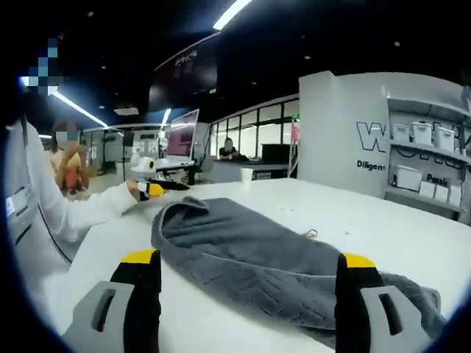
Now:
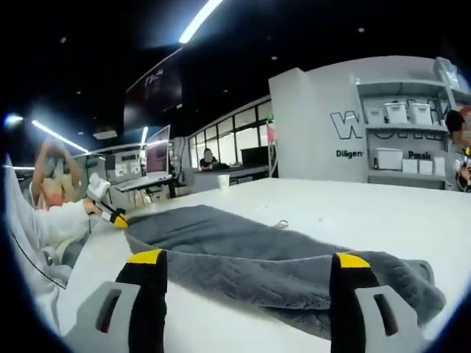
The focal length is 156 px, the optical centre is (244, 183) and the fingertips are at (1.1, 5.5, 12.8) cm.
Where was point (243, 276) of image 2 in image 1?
[279, 290]
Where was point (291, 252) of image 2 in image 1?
[323, 267]
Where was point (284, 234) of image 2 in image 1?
[314, 245]
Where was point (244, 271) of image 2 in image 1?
[280, 285]
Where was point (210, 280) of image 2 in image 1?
[245, 291]
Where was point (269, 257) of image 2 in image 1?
[301, 269]
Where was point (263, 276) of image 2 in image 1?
[299, 291]
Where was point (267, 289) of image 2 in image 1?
[302, 305]
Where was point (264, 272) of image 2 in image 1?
[300, 287]
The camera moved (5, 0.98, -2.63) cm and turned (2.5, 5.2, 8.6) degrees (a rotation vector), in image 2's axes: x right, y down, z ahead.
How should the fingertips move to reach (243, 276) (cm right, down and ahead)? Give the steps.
Match in image 1: (279, 290)
Lens distortion: too large to triangulate
Depth by eye ~ 18.0 cm
Right of the camera ~ -0.2 cm
Down from the camera ~ 12.2 cm
Offset = (right, down, depth) - fingertips = (-0.2, 12.2, 18.0) - (1.1, 5.5, 12.8) = (-1.3, 6.7, 5.2) cm
Is that point where the fingertips would close? no
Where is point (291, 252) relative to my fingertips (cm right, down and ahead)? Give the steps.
Match in image 1: (323, 267)
Lens distortion: too large to triangulate
Depth by eye ~ 24.1 cm
Right of the camera ~ 8.2 cm
Down from the camera ~ 11.8 cm
Offset = (right, down, depth) - fingertips = (8.2, 11.8, 24.1) - (1.1, 5.5, 12.8) = (7.1, 6.3, 11.3) cm
Is that point where the fingertips would close? no
